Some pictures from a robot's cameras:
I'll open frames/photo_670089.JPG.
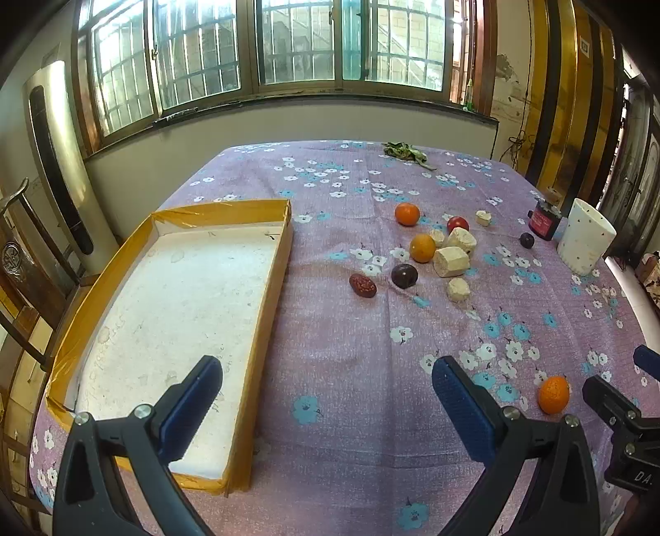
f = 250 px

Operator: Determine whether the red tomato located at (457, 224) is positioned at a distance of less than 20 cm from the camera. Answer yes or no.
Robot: no
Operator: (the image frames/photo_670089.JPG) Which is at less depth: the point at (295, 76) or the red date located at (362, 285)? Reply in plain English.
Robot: The red date located at (362, 285) sits closer.
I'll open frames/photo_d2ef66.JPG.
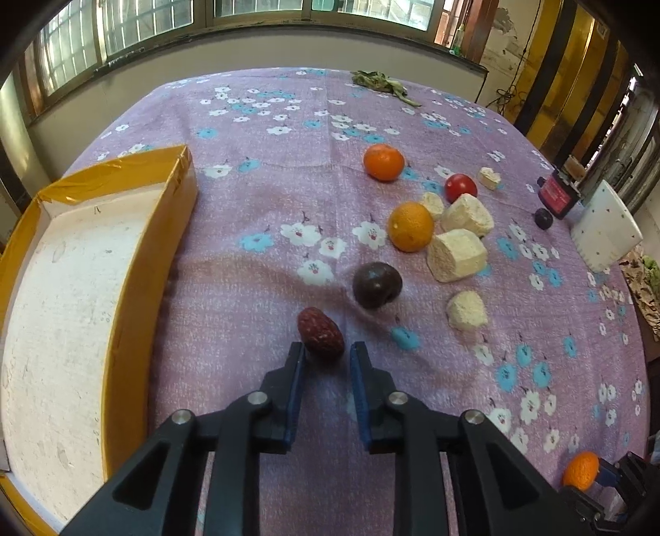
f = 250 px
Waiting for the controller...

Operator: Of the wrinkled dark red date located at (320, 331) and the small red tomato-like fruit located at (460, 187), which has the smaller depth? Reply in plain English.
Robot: The wrinkled dark red date, I think.
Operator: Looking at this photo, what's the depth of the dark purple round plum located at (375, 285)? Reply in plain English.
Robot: Around 13.2 cm.
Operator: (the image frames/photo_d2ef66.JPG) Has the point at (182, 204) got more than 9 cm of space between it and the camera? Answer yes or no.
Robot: yes
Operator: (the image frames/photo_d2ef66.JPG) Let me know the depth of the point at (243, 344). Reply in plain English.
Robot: It's 12.7 cm away.
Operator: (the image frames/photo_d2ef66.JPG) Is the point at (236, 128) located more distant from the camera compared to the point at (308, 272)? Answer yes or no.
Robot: yes
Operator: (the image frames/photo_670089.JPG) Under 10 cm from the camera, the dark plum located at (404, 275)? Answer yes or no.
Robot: no
